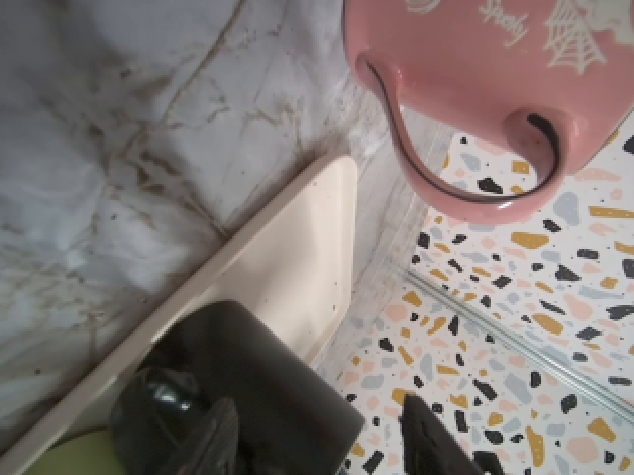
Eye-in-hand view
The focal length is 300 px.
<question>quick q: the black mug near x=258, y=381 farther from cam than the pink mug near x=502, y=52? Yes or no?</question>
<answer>Yes.</answer>
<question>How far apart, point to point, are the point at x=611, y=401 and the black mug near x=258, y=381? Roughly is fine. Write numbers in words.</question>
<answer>Ninety-eight centimetres.</answer>
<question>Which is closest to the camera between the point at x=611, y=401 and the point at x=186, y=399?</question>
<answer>The point at x=186, y=399.</answer>
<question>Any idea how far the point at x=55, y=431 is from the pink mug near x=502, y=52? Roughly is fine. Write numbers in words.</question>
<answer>Twenty centimetres.</answer>
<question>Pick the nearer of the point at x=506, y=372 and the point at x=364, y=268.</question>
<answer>The point at x=364, y=268.</answer>
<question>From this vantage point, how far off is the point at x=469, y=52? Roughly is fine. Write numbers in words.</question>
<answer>Twelve centimetres.</answer>
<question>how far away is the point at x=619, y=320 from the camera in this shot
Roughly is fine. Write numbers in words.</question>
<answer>Fifty-six centimetres.</answer>
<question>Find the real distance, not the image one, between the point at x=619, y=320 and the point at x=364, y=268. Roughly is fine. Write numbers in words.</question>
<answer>Fifty-two centimetres.</answer>
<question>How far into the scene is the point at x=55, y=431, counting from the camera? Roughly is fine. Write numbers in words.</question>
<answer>Eleven centimetres.</answer>
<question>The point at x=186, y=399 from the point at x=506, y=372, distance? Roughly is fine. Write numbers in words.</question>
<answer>Ninety centimetres.</answer>
